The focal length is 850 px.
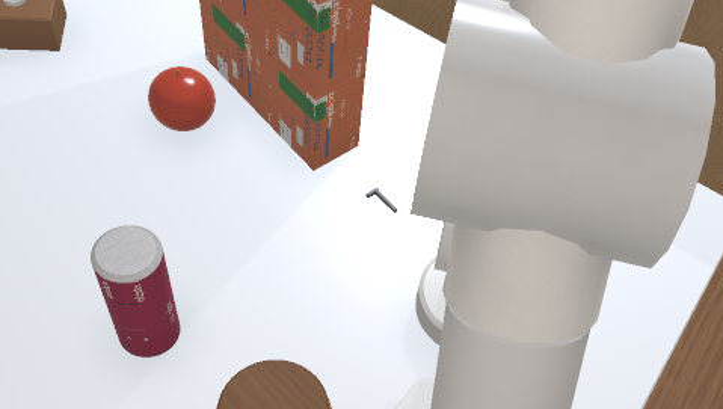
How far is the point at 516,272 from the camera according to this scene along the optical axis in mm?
296

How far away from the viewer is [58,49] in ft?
3.214

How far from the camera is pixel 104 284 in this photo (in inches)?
26.61

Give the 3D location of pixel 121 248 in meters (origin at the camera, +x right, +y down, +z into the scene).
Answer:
(-0.184, 0.035, 0.679)

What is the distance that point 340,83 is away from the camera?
832 mm

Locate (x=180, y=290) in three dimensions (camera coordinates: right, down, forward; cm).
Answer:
(-16.8, 8.1, 81.3)

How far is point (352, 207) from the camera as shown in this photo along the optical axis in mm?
885

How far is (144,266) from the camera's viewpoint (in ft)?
2.198

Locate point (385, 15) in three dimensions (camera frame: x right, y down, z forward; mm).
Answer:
(31, -229, 1063)

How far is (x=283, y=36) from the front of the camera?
0.815 metres

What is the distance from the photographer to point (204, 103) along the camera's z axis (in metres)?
0.895

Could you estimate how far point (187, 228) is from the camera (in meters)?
0.855
